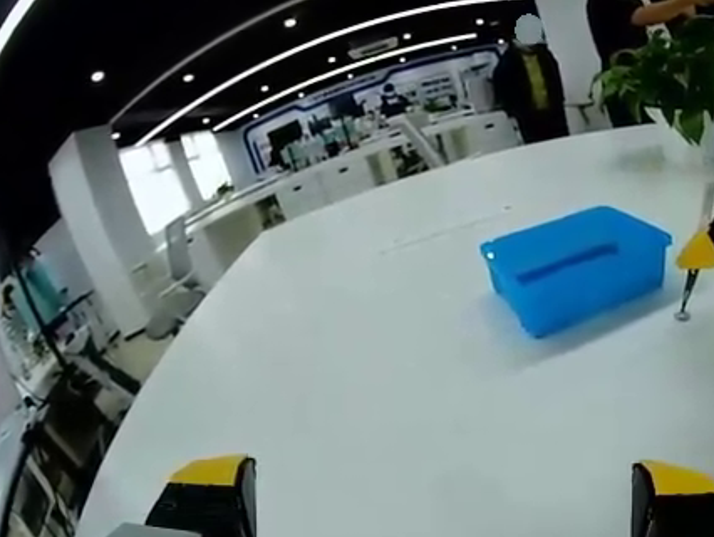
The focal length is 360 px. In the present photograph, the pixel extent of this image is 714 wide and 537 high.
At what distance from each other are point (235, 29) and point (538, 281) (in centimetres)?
394.4

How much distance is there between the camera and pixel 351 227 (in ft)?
2.658

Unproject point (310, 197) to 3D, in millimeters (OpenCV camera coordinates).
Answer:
(-380, -559, 2767)

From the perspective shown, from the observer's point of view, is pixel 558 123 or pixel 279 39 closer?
pixel 558 123

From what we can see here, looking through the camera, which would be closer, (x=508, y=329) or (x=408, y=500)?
(x=408, y=500)

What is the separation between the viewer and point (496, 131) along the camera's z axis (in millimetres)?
2418

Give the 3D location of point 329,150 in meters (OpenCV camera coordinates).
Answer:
(-0.486, -1.795, 5.233)

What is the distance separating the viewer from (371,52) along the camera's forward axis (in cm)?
478.1

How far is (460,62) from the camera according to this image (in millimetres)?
4622

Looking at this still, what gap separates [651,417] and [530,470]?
3.59 inches

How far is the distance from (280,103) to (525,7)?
13.559ft

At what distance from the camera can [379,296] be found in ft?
1.518

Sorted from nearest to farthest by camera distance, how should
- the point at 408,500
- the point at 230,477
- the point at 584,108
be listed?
the point at 230,477 → the point at 408,500 → the point at 584,108

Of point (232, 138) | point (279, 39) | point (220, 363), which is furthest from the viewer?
point (232, 138)

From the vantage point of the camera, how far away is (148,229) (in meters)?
4.582

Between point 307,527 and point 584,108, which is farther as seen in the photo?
point 584,108

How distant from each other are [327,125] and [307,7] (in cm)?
215.4

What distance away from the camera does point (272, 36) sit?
145.91 inches

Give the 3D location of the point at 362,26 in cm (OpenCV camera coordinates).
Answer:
(-13.8, -320.5, 393.0)

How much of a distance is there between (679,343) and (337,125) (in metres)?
5.423

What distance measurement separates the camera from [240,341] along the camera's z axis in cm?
51.2

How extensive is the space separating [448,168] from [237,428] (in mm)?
932

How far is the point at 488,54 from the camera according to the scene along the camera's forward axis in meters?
4.522
